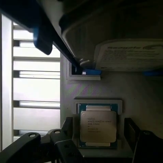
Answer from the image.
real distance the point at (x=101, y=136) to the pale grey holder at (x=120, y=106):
40 mm
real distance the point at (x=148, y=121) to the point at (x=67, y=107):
102 mm
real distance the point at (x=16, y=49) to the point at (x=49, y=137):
127 mm
